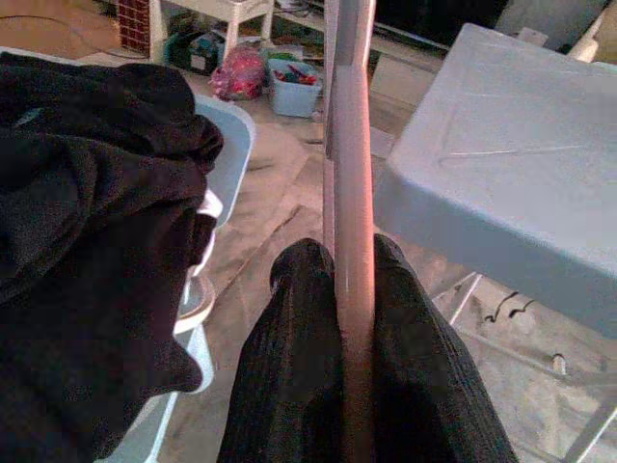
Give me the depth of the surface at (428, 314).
It's roughly 6.4cm from the lens.

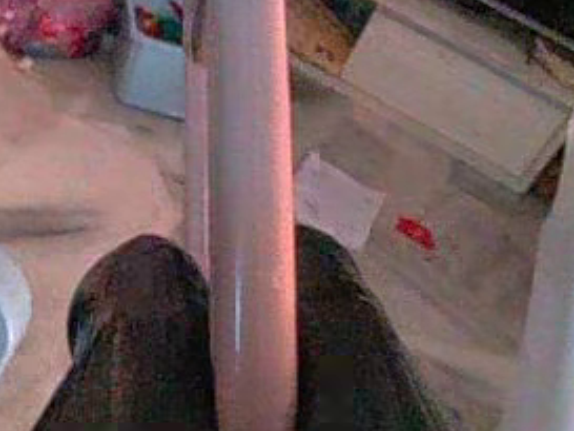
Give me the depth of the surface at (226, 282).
It's roughly 6.9cm from the lens.

